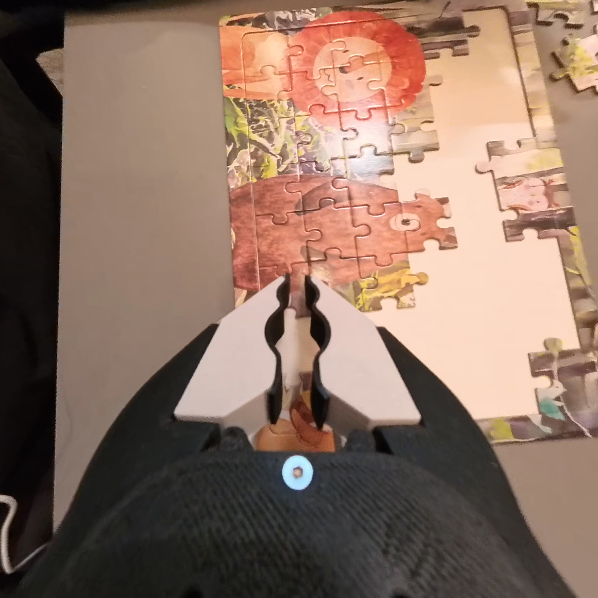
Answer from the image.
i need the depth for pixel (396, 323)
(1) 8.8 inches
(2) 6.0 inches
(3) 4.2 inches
(2)
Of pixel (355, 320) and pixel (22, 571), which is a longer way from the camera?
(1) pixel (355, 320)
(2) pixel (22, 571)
(2)
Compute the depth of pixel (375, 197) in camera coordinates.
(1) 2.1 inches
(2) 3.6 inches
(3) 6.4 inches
(3)
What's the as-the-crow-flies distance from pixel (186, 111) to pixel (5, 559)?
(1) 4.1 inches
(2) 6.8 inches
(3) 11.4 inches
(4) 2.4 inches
(3)
